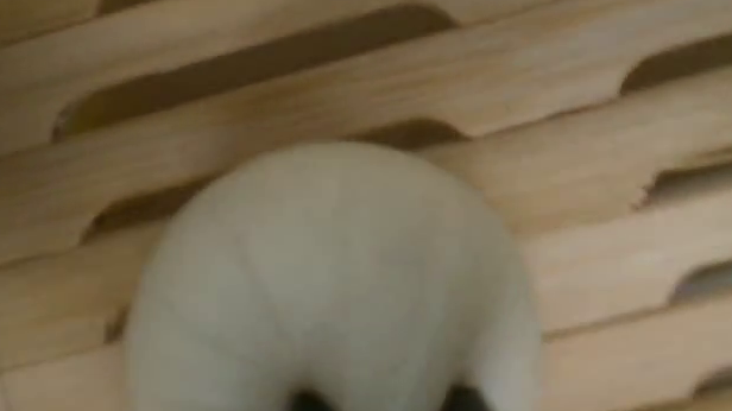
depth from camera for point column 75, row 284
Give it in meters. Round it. Approximately 0.15m.
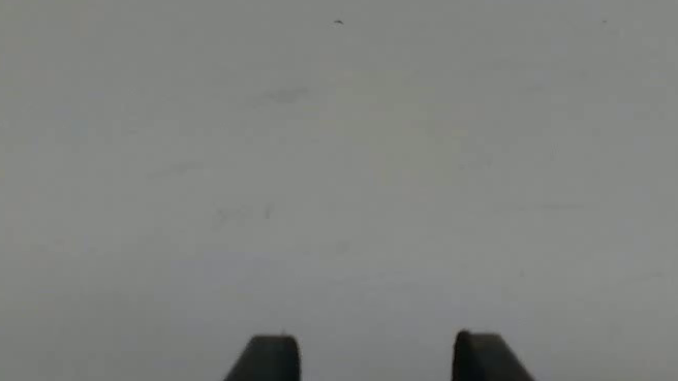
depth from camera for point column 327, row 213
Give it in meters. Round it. Approximately 0.30m.
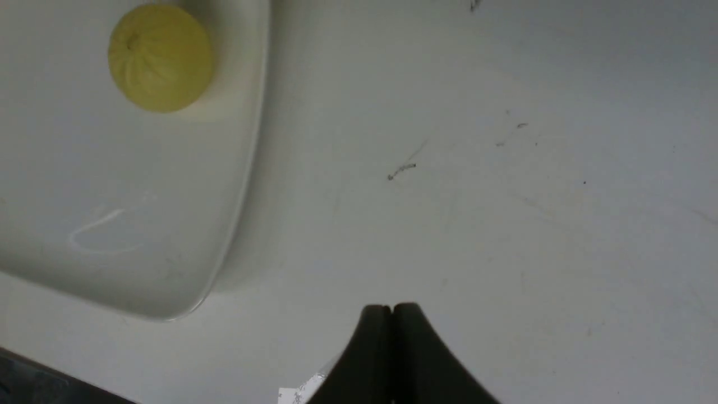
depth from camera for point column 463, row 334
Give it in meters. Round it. Approximately 0.26m.
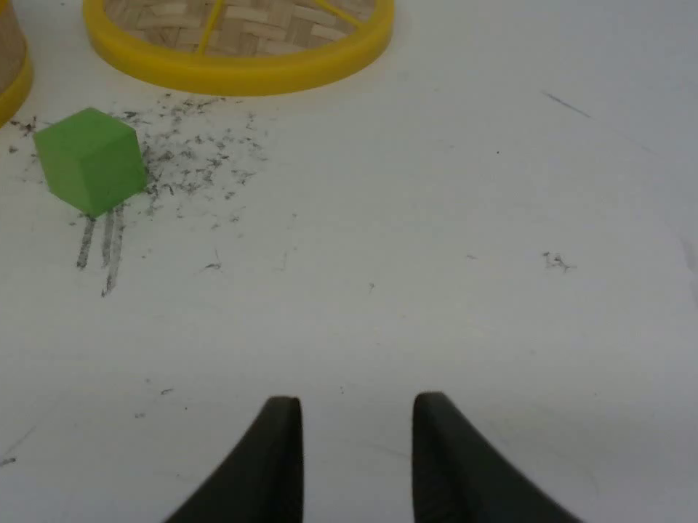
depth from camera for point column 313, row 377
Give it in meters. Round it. Approximately 0.26m.
